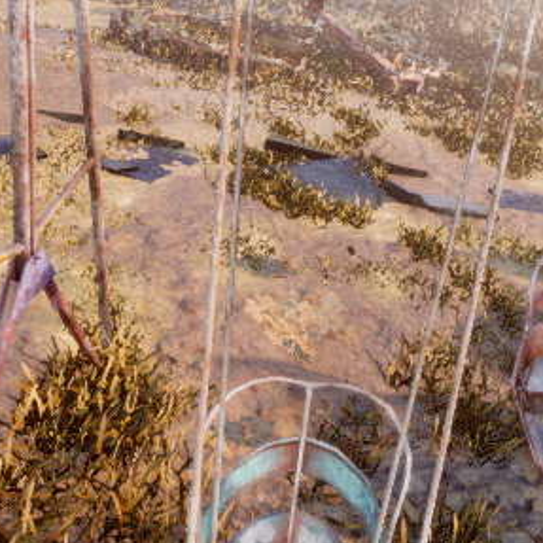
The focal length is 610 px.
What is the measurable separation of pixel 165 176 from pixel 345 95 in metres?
9.03

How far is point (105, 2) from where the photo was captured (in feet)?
105

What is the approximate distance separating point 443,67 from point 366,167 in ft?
46.3

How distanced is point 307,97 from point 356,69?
589 centimetres

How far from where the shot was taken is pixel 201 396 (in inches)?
97.4

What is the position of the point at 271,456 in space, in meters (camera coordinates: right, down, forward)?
(0.04, 1.16, 4.10)

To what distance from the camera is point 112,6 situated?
1207 inches

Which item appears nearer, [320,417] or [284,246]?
[320,417]

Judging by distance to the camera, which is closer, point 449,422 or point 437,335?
point 449,422

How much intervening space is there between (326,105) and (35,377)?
1170cm

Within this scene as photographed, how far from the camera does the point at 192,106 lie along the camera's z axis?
14374 millimetres

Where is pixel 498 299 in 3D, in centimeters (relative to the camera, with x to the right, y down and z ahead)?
(298, 37, 755)

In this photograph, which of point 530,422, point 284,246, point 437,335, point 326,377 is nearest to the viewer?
point 530,422

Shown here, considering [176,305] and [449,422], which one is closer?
[449,422]

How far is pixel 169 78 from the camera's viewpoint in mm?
16098

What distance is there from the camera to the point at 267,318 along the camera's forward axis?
24.3 feet

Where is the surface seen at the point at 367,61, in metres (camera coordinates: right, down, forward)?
(3.41, -7.39, 20.31)

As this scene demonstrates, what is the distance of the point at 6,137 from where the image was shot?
36.0 feet

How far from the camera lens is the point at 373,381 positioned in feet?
21.5

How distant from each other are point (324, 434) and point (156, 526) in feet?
4.98

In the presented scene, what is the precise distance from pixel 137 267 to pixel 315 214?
3.05 m

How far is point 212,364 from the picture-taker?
638 cm

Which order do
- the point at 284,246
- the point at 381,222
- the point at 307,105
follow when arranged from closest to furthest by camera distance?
1. the point at 284,246
2. the point at 381,222
3. the point at 307,105
